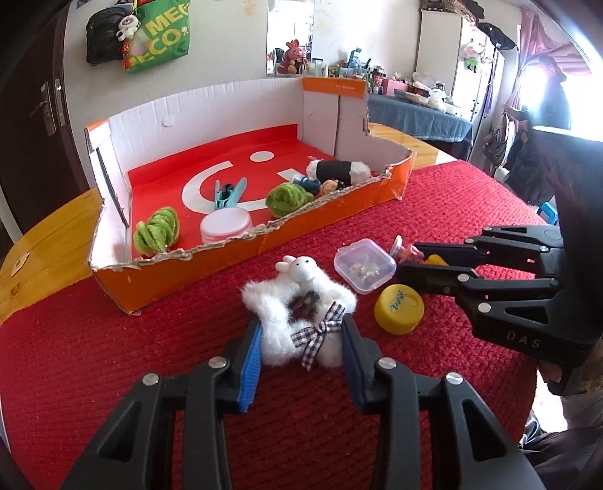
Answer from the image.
(1) Estimate the distance from the camera to the surface at (372,82).
A) 66.0 centimeters
B) 104.5 centimeters
C) 165.6 centimeters
Solution: B) 104.5 centimeters
(2) What's the distance from my viewpoint to the surface at (241,161)?
A) 60.4 centimeters
B) 27.8 centimeters
Solution: B) 27.8 centimeters
(3) Tell me how far into the scene the white fluffy sheep toy located at (302,320) sits, measured from the camera.
A) 11.3 centimeters
B) 19.7 centimeters
C) 6.5 centimeters
Solution: A) 11.3 centimeters
(4) Compute the depth of the blue clip located at (228,193) in camera coordinates.
A) 42.9 centimeters
B) 19.6 centimeters
C) 94.0 centimeters
Solution: B) 19.6 centimeters
(5) does the camera sit more than 9 centimeters from the black-and-white roll located at (337,170)
A) Yes
B) No
Solution: A) Yes
(6) Relative to the camera, is the flat white round lid located at (225,226) nearer than the yellow cap located at (400,308)?
A) Yes
B) No
Solution: B) No
(7) Estimate the real-world distance between the black-and-white roll located at (337,170) and the blue clip located at (228,193).
A) 7.4 centimeters
B) 15.0 centimeters
C) 5.2 centimeters
D) 10.6 centimeters
Solution: D) 10.6 centimeters
(8) When you look at this photo, can you tell me which of the two, the surface at (426,167) or the red cloth located at (113,339), is positioned farther away from the camera that took it?
A) the surface at (426,167)
B) the red cloth located at (113,339)
Solution: A) the surface at (426,167)
